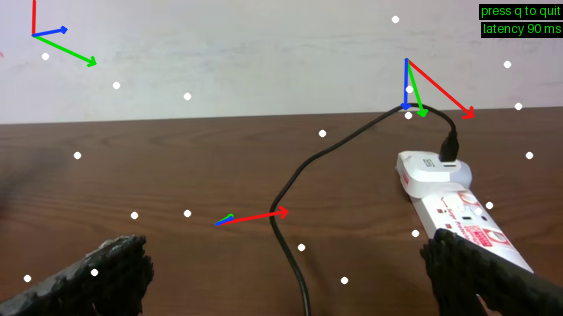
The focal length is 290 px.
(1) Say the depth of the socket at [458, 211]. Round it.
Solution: Roughly 30 cm.
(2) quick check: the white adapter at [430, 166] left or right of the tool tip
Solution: Right.
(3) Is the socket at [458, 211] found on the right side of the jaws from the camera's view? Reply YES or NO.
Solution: YES.
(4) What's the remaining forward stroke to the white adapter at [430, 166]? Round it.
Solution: Roughly 21 cm.
